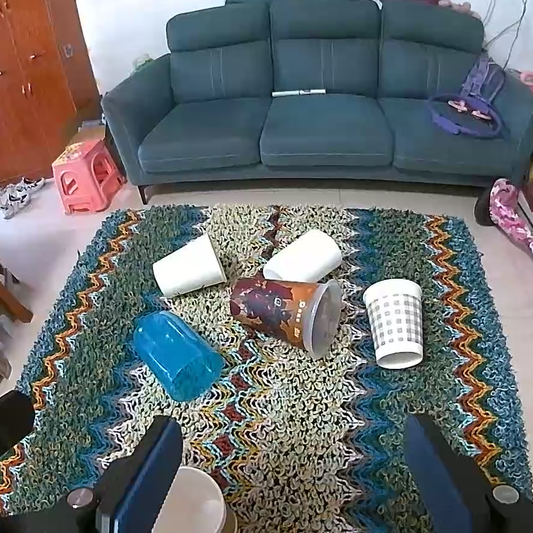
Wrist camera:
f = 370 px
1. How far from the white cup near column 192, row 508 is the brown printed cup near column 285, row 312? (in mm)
216
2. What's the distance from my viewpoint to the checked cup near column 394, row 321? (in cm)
38.6
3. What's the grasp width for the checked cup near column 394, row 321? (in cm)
5.8
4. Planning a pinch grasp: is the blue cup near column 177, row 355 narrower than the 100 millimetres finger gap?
Yep
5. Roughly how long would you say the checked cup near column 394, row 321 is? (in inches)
4.0
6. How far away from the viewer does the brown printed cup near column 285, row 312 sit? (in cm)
38.9
